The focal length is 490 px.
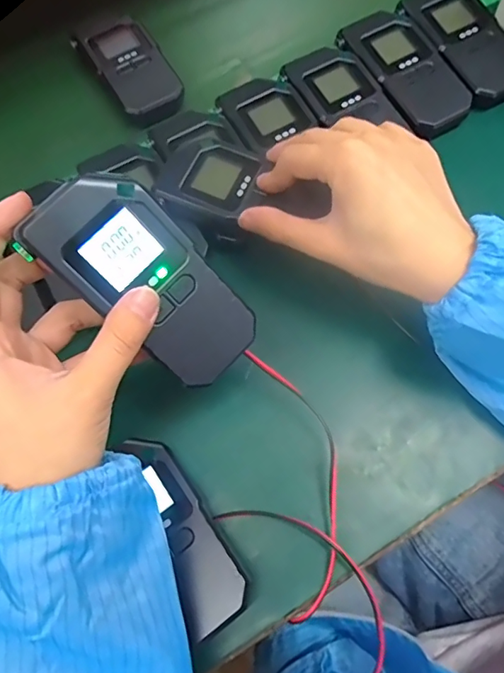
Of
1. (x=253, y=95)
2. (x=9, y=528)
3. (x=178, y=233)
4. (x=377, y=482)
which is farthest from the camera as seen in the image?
(x=253, y=95)

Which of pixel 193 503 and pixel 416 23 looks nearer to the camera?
pixel 193 503

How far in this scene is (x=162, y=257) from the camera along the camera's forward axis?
0.24m

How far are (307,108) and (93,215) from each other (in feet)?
0.73

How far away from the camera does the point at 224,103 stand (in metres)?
0.38

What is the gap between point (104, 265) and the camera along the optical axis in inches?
9.16

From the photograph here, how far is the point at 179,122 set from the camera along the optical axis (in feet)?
1.21

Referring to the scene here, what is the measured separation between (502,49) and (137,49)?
299 mm

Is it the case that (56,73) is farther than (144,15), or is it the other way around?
(144,15)

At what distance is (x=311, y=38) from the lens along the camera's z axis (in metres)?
0.50

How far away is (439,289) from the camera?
0.881ft

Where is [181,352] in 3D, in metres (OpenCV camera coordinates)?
(-0.036, 0.008, 0.251)

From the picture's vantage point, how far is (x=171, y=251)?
24.2 centimetres

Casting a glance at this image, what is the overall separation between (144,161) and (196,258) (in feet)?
0.51

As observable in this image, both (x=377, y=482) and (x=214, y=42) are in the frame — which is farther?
(x=214, y=42)

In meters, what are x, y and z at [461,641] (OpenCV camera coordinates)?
(0.159, 0.231, 0.369)

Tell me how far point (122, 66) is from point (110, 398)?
1.030 feet

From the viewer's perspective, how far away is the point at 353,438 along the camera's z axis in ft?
1.05

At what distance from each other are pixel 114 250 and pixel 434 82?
11.84 inches

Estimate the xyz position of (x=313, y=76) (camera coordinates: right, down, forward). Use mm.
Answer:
(48, -202, 379)

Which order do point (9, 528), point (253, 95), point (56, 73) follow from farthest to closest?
1. point (56, 73)
2. point (253, 95)
3. point (9, 528)

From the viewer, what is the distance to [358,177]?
0.850ft

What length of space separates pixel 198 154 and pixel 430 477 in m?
0.26
